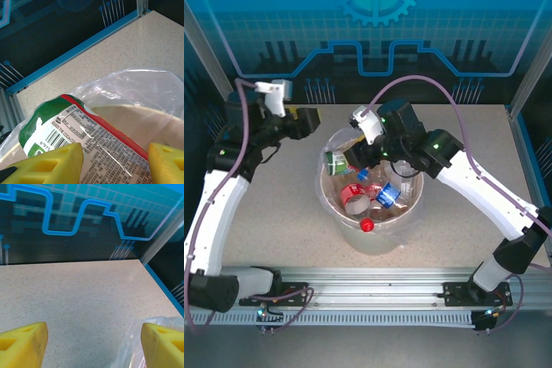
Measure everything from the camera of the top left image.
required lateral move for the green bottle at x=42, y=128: left
